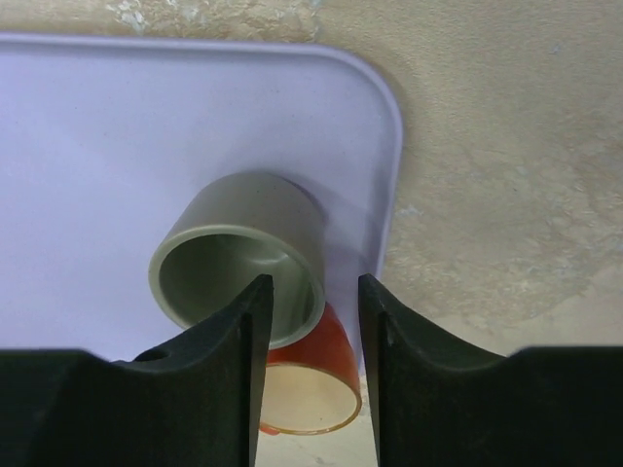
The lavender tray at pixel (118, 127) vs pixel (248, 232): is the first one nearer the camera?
no
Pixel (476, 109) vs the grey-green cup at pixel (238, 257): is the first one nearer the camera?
yes
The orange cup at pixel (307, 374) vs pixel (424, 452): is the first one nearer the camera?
no
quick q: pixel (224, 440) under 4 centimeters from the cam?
no
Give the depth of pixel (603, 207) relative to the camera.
approximately 17.5 centimeters
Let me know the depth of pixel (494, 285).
approximately 20.9 centimeters
